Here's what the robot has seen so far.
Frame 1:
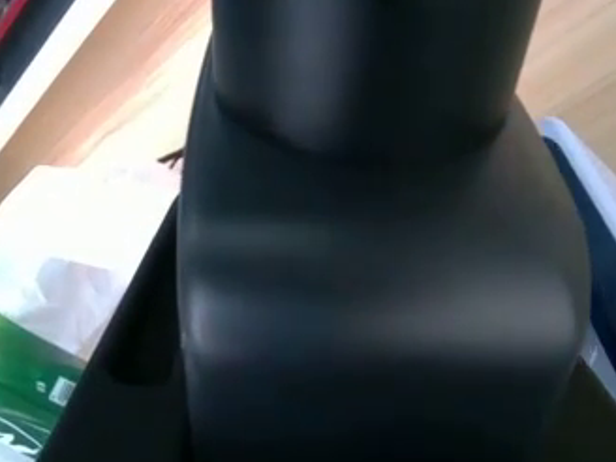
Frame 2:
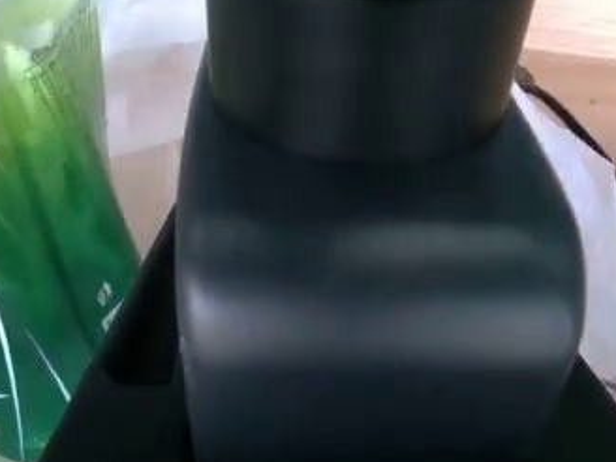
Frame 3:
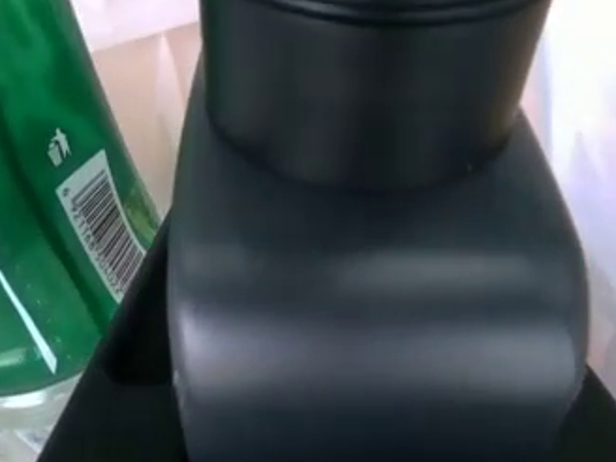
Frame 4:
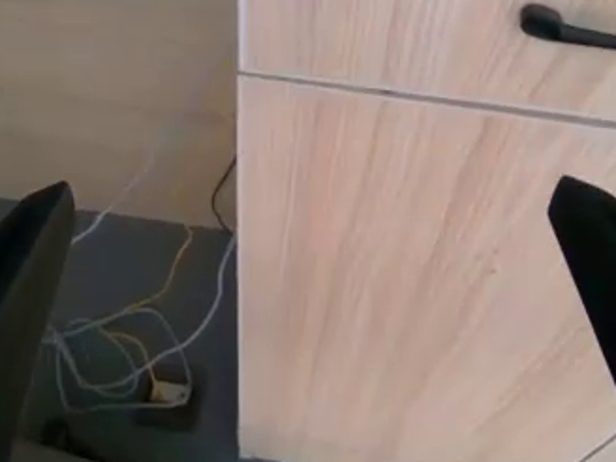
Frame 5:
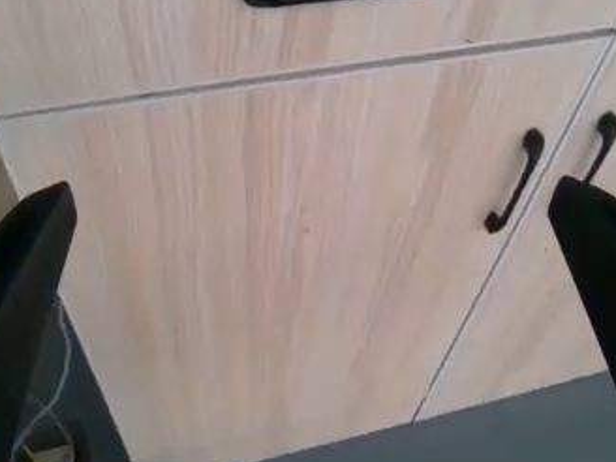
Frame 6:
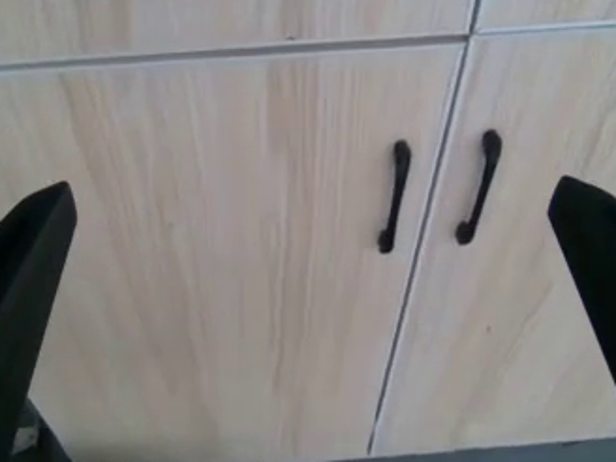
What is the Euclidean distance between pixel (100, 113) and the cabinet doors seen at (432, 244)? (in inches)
13.5 inches
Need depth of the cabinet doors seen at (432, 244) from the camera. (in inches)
24.4 inches
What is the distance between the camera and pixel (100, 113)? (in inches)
17.5 inches
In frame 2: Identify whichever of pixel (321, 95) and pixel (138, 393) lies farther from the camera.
Pixel (138, 393)
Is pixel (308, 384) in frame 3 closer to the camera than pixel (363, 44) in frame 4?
Yes
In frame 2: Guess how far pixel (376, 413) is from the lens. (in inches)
2.4 inches
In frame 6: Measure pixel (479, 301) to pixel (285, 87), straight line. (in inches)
15.1 inches
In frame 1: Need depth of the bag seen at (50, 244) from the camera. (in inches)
14.9 inches
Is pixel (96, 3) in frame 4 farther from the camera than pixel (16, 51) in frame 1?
No
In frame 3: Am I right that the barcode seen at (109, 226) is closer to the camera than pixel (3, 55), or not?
No
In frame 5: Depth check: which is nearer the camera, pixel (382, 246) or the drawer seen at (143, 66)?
The drawer seen at (143, 66)
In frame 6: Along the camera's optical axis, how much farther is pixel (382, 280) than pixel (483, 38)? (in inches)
8.1 inches
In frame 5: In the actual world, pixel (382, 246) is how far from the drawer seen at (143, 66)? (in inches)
13.6 inches
